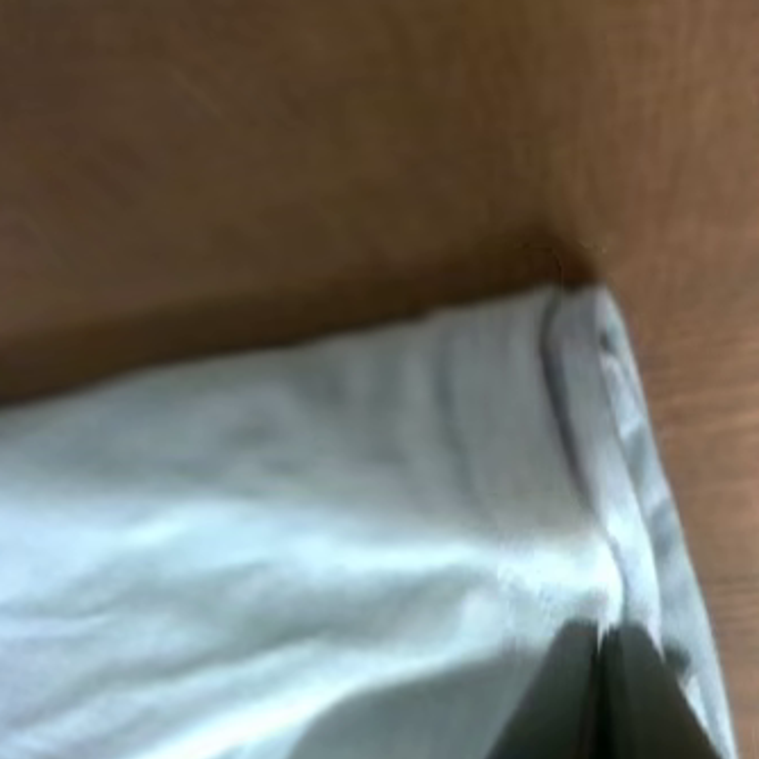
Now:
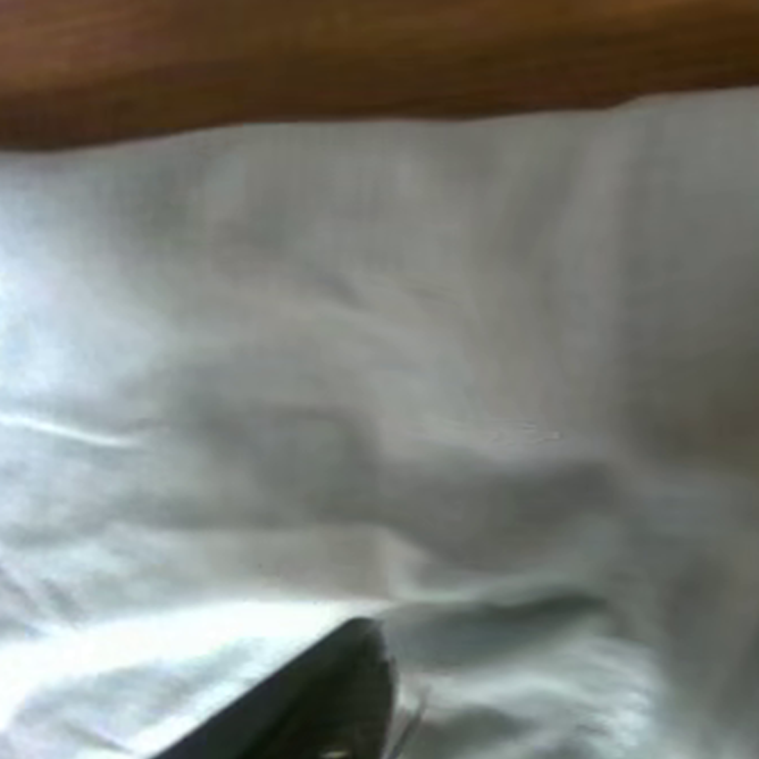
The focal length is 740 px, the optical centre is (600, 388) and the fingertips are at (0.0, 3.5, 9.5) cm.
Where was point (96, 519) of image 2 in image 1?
[73, 694]
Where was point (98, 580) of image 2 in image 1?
[89, 740]
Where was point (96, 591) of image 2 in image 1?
[89, 750]
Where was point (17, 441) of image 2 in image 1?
out of view
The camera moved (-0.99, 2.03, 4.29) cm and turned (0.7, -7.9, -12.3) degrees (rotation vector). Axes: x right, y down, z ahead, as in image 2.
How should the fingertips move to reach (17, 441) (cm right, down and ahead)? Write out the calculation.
In image 1: out of view, so can't triangulate
Estimated depth ≈ 13.2 cm
Right of the camera = (x − centre x) × depth ÷ focal length = (17 − 600) × 13.2 ÷ 740 = -10.4 cm
Down from the camera = (y − centre y) × depth ÷ focal length = (441 − 388) × 13.2 ÷ 740 = 0.9 cm
From the fingertips = (right, down, depth) − fingertips = (-10.4, 0.9, 13.2) − (0.0, 3.5, 9.5) = (-10.4, -2.6, 3.7) cm
Is that point where the fingertips would close? no
